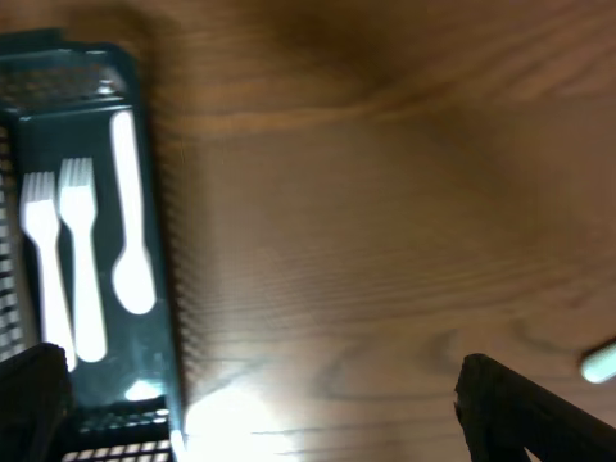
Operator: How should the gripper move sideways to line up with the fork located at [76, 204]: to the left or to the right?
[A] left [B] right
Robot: A
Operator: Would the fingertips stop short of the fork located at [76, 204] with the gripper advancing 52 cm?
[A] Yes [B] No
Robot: B
